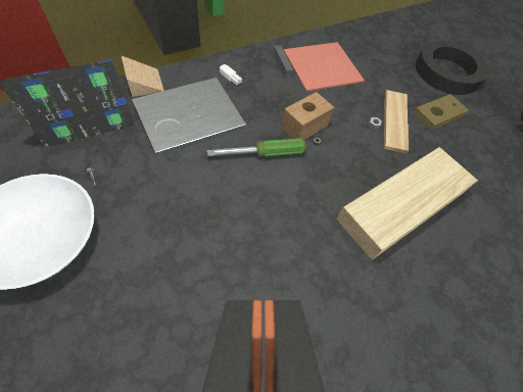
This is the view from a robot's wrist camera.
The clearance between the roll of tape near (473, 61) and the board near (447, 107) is 2cm.
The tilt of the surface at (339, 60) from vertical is 90 deg.
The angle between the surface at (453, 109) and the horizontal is 1 deg.
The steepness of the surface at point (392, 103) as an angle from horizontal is 0 deg.
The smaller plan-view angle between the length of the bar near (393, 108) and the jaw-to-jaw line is 78 deg.
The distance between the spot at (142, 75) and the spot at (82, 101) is 12cm.
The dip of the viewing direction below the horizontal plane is 58 deg.
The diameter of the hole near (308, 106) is 2cm.
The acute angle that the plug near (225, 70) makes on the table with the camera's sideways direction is 46 deg.
